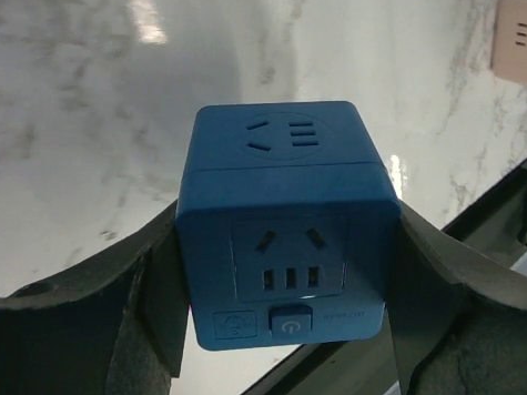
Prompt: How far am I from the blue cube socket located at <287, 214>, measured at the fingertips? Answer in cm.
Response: 4.0 centimetres

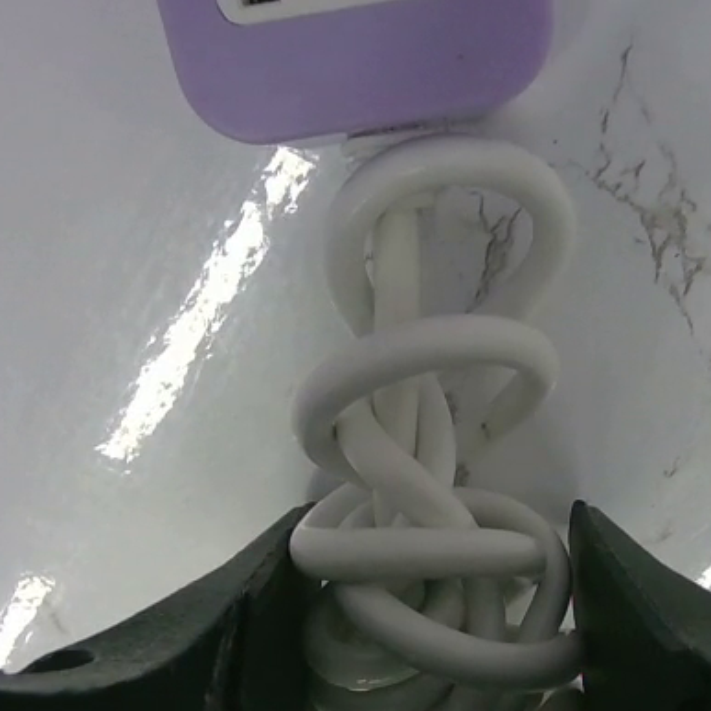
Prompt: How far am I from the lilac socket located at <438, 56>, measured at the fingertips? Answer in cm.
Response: 8.8 centimetres

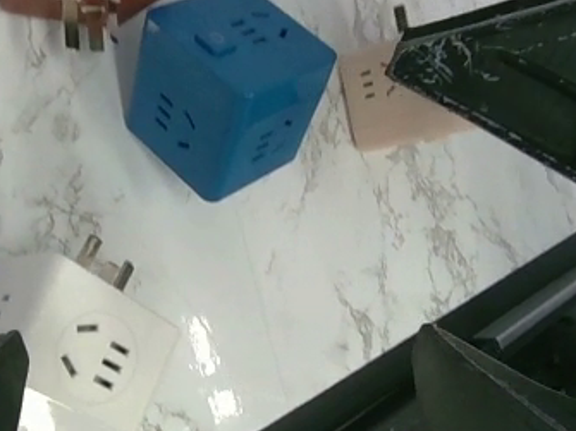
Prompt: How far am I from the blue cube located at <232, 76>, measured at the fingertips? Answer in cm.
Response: 13.0 centimetres

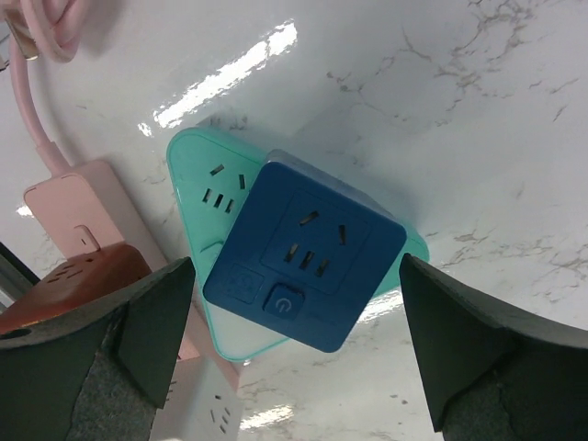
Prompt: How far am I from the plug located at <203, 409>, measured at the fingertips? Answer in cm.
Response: 13.0 centimetres

